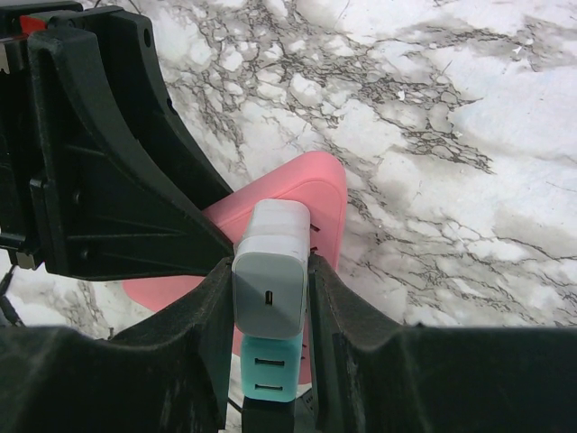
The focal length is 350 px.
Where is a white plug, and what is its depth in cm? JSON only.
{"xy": [271, 259], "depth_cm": 12.4}
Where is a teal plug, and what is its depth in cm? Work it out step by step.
Pixel: (269, 361)
Endpoints: (241, 366), (299, 366)
Size in pixels = 299 − 241 = 58 px
True size ≈ 2.5 cm
Distance = focal length × true size / size in pixels = 350 × 2.5 / 58 = 15.1 cm
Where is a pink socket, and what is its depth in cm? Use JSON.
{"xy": [313, 180], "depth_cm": 15.4}
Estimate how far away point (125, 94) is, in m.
0.163
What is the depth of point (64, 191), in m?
0.132
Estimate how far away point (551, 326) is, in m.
0.226
